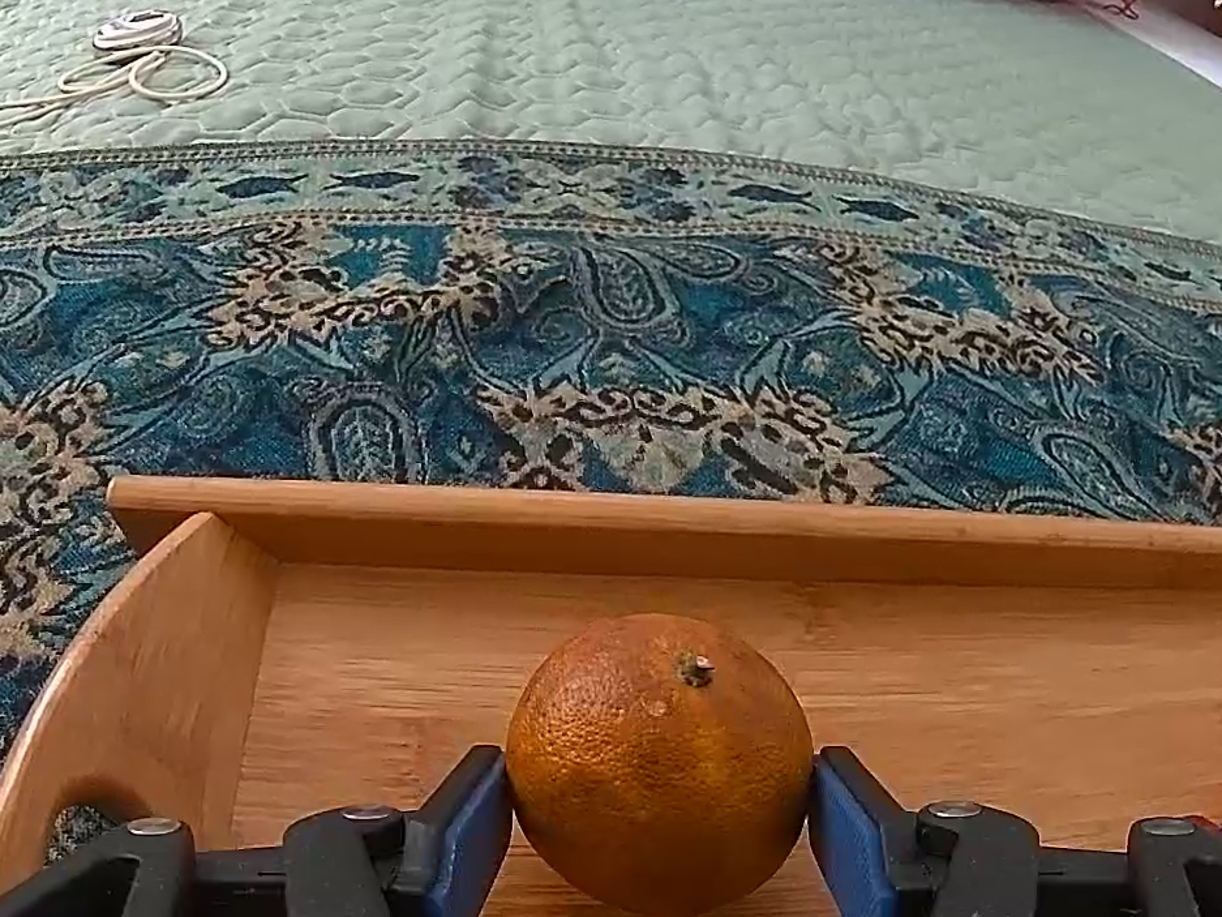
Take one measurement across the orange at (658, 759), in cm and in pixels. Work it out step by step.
Actual span ≈ 4.6 cm
Edge pixels: (629, 909), (686, 620)
Apparent span = sqrt((686 - 629)^2 + (909 - 620)^2) = 295 px
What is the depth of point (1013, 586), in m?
0.248
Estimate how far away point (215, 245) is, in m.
0.328
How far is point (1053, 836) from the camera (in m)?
0.195
